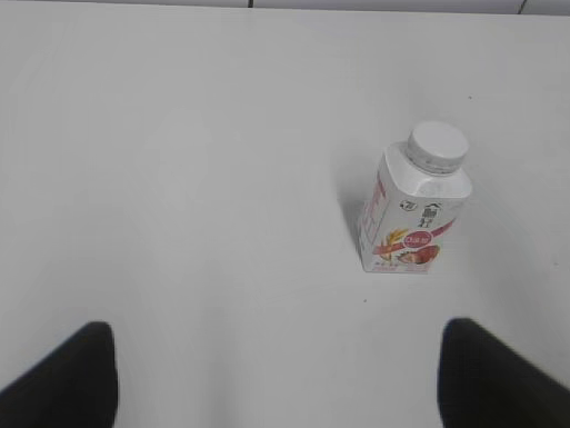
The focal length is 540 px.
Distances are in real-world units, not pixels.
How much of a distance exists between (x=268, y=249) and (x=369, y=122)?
193 millimetres

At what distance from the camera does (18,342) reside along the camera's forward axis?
360 millimetres

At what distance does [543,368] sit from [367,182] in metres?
0.198

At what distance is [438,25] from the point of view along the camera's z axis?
0.686 meters

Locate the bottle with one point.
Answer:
(413,216)

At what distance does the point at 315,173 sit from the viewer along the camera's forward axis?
1.606 ft

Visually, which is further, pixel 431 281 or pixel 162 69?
pixel 162 69

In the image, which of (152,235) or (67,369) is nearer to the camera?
(67,369)

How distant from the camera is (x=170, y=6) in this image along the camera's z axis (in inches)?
26.15

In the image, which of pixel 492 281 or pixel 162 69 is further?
pixel 162 69

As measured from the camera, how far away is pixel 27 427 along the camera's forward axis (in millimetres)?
80

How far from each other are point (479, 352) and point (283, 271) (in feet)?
1.035

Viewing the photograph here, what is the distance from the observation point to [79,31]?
0.613 m

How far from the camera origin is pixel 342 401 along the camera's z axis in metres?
0.351

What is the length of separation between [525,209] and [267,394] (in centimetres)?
27.6

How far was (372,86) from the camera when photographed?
58.8cm

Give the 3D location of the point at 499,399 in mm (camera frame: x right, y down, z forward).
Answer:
(36, 31, 94)

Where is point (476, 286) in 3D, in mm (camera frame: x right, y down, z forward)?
(143, 54, 418)
